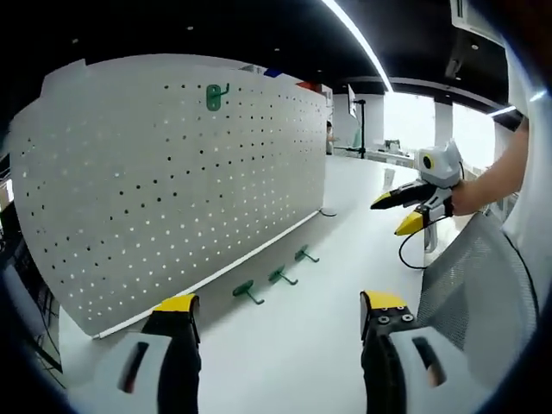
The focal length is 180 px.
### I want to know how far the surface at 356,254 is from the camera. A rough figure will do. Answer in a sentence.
In this image, the depth of the surface at 356,254 is roughly 38 centimeters.

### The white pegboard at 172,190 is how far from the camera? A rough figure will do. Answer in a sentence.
Relative to the camera, the white pegboard at 172,190 sits at a depth of 23 centimeters.

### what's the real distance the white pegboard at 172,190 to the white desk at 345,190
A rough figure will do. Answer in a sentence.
The estimated distance from the white desk at 345,190 to the white pegboard at 172,190 is 75 centimeters.

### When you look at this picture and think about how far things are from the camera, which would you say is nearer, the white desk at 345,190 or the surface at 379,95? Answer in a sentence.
Of the two, the white desk at 345,190 and the surface at 379,95, the one nearest the camera is the white desk at 345,190.

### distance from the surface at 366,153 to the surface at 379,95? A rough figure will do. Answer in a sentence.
In the real scene, the surface at 366,153 and the surface at 379,95 are separated by 271 centimeters, point to point.

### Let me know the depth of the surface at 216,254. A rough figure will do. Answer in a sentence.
In this image, the depth of the surface at 216,254 is roughly 32 centimeters.

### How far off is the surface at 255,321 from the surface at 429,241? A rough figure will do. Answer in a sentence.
The surface at 429,241 and the surface at 255,321 sit about 106 centimeters from each other.

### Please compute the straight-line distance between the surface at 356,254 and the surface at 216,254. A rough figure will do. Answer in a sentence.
A string stretched from the surface at 356,254 to the surface at 216,254 would measure 30 centimeters.

